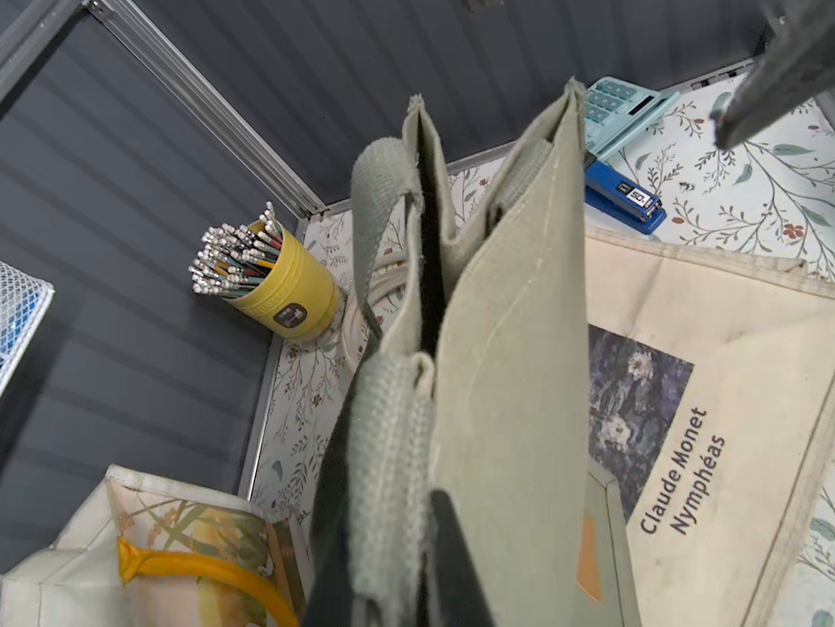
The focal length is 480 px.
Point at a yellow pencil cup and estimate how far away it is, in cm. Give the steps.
Location: (295, 301)
Edges: (268, 327), (318, 263)
Apparent size = sqrt((318 - 268)^2 + (327 - 263)^2) = 81 px
Actual size ≈ 9.9 cm
Distance from the camera = focal length * actual size / apparent size = 480 * 9.9 / 81 = 58.7 cm
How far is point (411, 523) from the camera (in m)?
0.075
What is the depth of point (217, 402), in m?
0.641
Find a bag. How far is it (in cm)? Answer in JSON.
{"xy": [447, 506], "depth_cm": 8.2}
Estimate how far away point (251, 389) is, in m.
0.696
